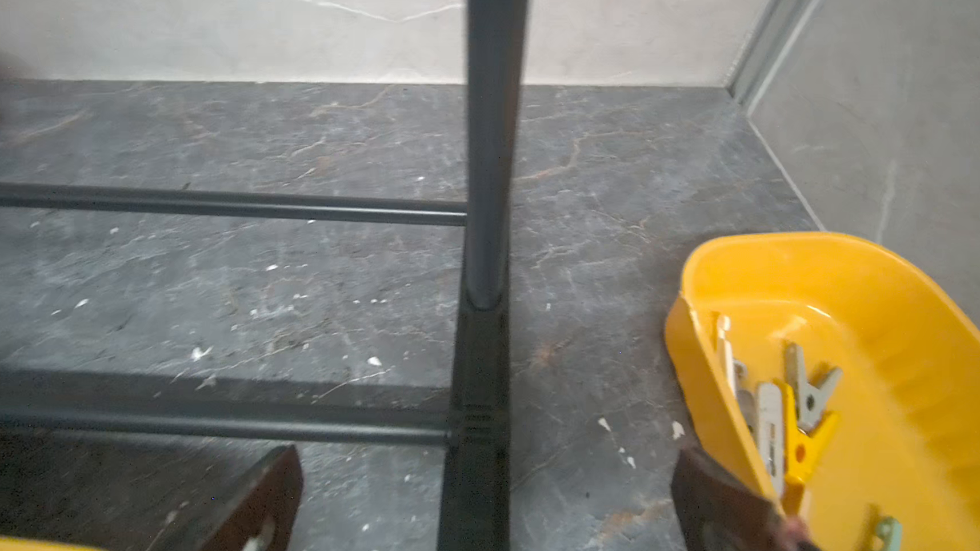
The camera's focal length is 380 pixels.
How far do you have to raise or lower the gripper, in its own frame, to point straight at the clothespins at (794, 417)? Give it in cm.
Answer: 11.0 down
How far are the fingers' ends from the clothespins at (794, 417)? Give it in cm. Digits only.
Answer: 24.3
